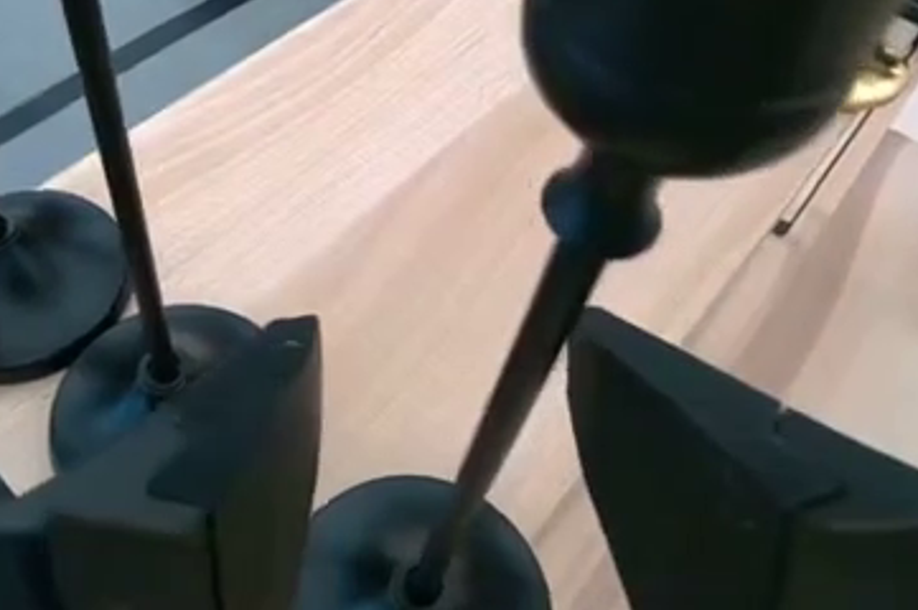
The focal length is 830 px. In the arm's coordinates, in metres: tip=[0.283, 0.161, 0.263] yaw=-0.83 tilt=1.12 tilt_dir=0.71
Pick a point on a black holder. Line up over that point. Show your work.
Black holder: at (672, 21)
Going straight down, the gripper lands at: (407, 549)
Error right in the picture ~ 0.009 m
Error up in the picture ~ -0.011 m (measured in the arm's xy plane; from this camera angle, the point appears above the landing spot)
Picture right, in the arm's axes = (cos(yaw), sin(yaw)) = (cos(-0.83), sin(-0.83)) = (0.675, -0.738)
Picture up, in the arm's axes = (-sin(yaw), cos(yaw)) = (0.738, 0.675)
Move = error right * picture right + error up * picture up = 0.009 * (0.675, -0.738) + (-0.011) * (0.738, 0.675) = (-0.002, -0.014) m
Target = tip + move = (0.283, 0.161) + (-0.002, -0.014) = (0.281, 0.147) m
Distance to move = sqrt((-0.002)**2 + (-0.014)**2) = 0.014 m
Lined up already (within 0.02 m)? 0.014 < 0.02, so yes
